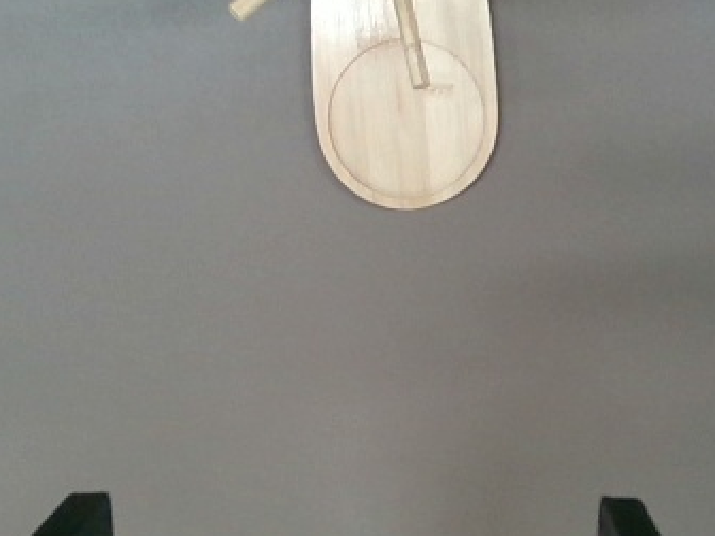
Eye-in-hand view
Is the spot at pixel x=558, y=145 in excess of 1000 mm from the lens?
Answer: no
If you measured straight from the spot at pixel x=509, y=486 to the spot at pixel x=230, y=322 with a ruler, what would you get? Measure in mm.
Answer: 269 mm
How far off is the spot at pixel x=360, y=515 from the rack at pixel x=405, y=130? Measure in mm.
Answer: 328 mm
Straight-line distance, the spot at pixel x=15, y=320 to the spot at pixel x=79, y=281? Measure in mm.
Answer: 64 mm
From the camera, how far is the rack at pixel x=405, y=130? Measure in mm.
Answer: 620 mm
Work out how far the spot at pixel x=79, y=281 is from the camera's viewpoint. Measure in mm.
Answer: 678 mm
